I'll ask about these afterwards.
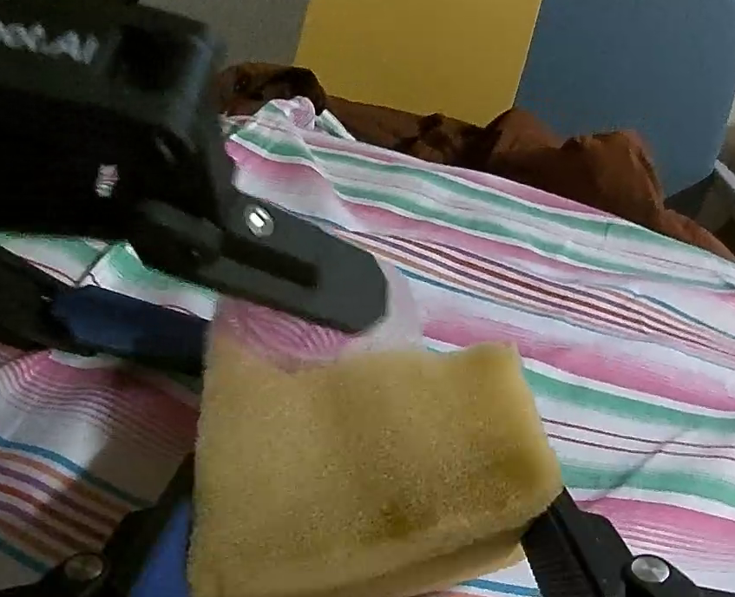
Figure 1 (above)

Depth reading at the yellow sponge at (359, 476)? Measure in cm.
10.4 centimeters
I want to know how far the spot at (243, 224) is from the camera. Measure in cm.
10.5 centimeters
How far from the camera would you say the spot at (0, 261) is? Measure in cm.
13.0 centimeters
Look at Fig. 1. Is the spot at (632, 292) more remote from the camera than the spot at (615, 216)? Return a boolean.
false
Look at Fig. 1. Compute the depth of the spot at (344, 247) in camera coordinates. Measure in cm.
12.7 centimeters
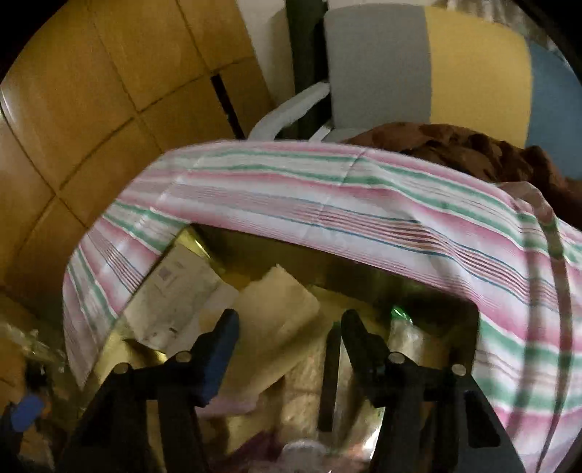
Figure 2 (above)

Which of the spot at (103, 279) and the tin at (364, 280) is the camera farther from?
the spot at (103, 279)
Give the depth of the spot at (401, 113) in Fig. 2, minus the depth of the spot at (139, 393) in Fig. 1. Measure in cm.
42.6 centimeters
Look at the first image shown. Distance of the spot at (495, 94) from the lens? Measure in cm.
81.0 centimeters
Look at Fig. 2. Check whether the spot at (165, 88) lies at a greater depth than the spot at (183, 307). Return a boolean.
true
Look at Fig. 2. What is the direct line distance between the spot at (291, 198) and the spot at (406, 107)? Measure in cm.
65.0 centimeters
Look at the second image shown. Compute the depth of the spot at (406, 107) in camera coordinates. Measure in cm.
56.4 centimeters
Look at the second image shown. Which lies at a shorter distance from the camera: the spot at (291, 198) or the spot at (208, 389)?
the spot at (208, 389)
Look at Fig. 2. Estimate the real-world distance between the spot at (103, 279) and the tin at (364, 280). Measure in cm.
42.2 centimeters
